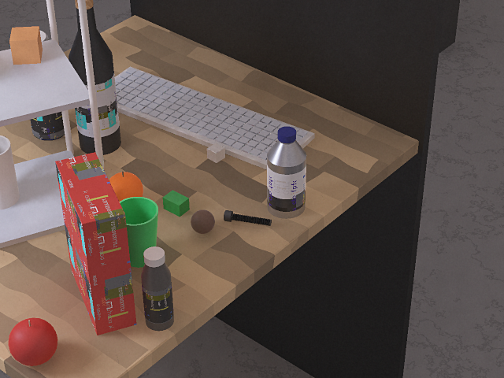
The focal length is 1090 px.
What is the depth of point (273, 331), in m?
2.62
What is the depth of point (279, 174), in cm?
176.9
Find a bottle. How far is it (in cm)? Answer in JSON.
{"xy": [101, 88], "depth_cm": 189.0}
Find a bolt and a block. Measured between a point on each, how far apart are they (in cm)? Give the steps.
Bolt: pixel (246, 218), depth ~ 180.5 cm
Block: pixel (176, 203), depth ~ 181.9 cm
Gap across the image ~ 12.0 cm
Depth gap = 181.9 - 180.5 = 1.4 cm
Distance = sqrt(gap across the image**2 + depth gap**2) = sqrt(12.0**2 + 1.4**2) = 12.1 cm
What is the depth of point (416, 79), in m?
1.93
